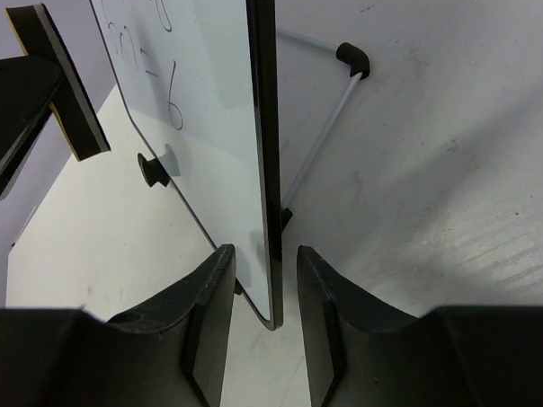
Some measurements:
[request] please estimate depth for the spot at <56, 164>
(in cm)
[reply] 66.1 centimetres
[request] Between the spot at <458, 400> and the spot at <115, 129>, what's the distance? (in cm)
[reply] 51.3 centimetres
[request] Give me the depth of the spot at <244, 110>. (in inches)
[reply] 4.6 inches
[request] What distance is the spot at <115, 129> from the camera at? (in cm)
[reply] 47.5 centimetres
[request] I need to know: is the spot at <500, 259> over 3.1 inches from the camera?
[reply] yes
